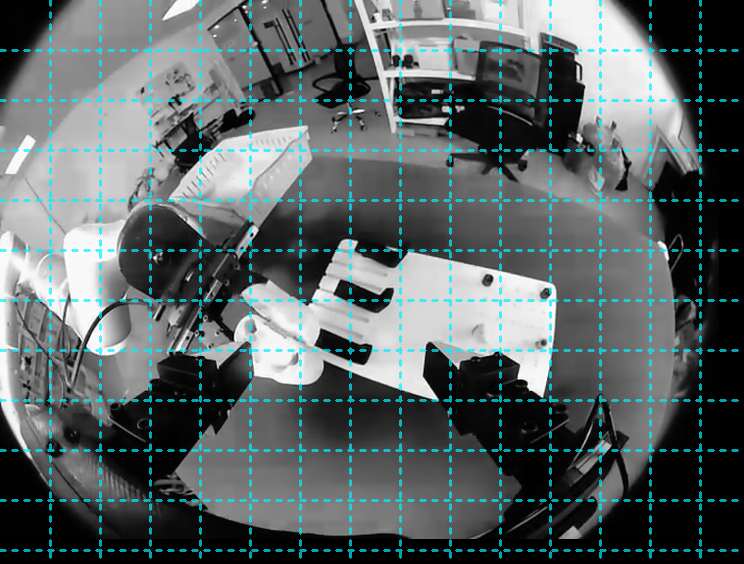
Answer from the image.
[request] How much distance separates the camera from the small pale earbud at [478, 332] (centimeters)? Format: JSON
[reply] {"estimate_cm": 21.4}
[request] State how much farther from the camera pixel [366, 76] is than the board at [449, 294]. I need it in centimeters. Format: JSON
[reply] {"estimate_cm": 243.5}
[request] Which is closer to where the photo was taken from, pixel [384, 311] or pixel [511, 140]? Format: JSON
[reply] {"estimate": "pixel [384, 311]"}
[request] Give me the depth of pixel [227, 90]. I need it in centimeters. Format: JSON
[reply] {"estimate_cm": 327.0}
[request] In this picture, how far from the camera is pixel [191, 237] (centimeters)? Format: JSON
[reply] {"estimate_cm": 16.2}
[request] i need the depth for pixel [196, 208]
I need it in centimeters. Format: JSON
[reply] {"estimate_cm": 45.4}
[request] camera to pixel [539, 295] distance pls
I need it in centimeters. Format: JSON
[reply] {"estimate_cm": 20.9}
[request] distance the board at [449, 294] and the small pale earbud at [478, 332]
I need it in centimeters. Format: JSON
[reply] {"estimate_cm": 5.5}
